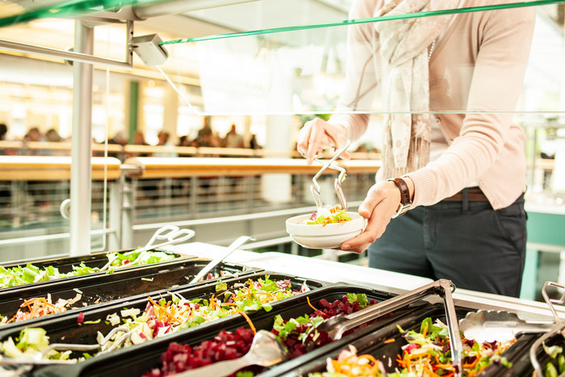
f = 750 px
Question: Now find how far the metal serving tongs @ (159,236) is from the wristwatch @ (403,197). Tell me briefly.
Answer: Just about 58 cm.

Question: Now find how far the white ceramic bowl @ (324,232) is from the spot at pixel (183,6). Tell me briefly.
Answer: Just about 47 cm.

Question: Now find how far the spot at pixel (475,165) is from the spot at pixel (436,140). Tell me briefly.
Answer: Just about 27 cm.

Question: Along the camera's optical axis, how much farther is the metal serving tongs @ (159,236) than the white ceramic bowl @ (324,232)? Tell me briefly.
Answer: About 40 cm.

